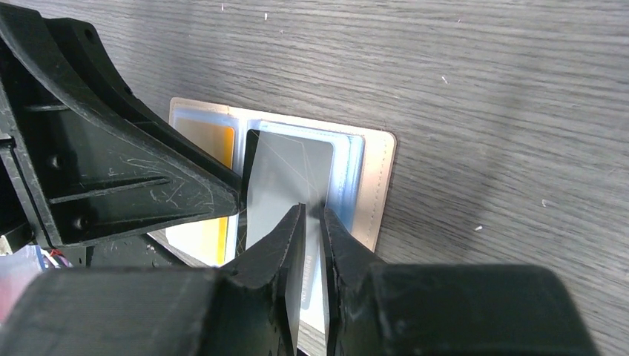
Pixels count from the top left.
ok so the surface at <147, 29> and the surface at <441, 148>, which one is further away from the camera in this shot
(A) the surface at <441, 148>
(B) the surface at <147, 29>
(B)
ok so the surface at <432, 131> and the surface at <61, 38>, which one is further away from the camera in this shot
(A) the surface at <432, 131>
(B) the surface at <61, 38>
(B)
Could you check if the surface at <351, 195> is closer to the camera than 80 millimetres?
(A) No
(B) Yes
(A)
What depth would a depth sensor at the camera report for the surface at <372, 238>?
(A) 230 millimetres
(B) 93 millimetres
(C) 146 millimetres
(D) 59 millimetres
(C)
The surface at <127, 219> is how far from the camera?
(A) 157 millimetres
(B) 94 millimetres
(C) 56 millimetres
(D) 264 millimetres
(A)
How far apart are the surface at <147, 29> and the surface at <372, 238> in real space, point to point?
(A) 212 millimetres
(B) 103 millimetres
(A)
